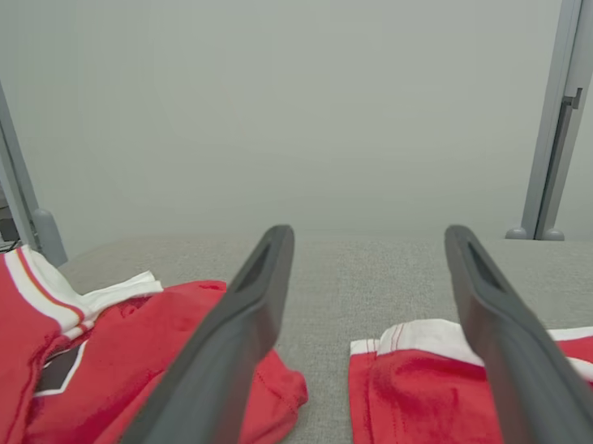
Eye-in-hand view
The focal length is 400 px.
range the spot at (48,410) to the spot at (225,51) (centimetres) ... 59
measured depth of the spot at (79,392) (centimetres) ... 23
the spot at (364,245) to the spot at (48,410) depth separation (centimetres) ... 22
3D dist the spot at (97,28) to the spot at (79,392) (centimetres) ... 67
